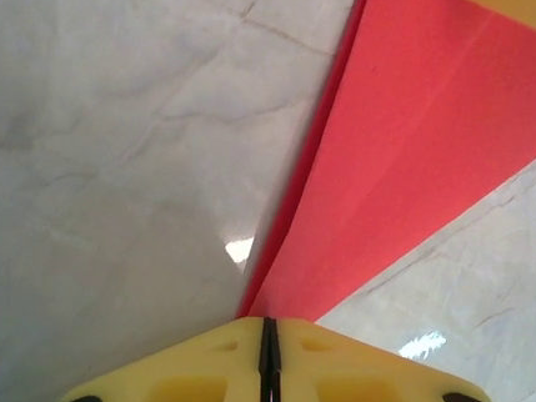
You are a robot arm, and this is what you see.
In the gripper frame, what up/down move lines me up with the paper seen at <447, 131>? 1.1 inches up.
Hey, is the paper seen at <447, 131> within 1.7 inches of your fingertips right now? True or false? False.
